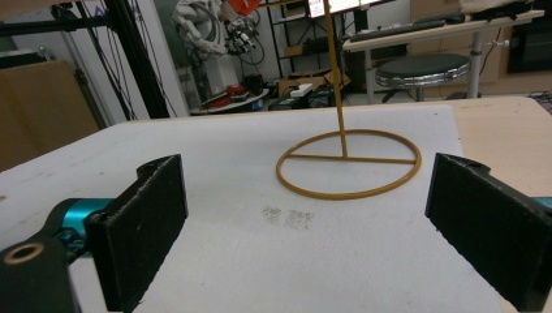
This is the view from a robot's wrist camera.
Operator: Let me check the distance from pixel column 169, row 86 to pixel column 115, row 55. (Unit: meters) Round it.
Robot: ~0.8 meters
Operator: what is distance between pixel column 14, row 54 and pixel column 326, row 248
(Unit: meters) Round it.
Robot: ~2.5 meters
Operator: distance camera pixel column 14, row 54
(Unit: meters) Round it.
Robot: ~1.8 meters
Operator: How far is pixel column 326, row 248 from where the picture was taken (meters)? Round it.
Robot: ~0.2 meters
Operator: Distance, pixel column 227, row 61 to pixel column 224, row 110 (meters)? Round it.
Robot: ~0.6 meters
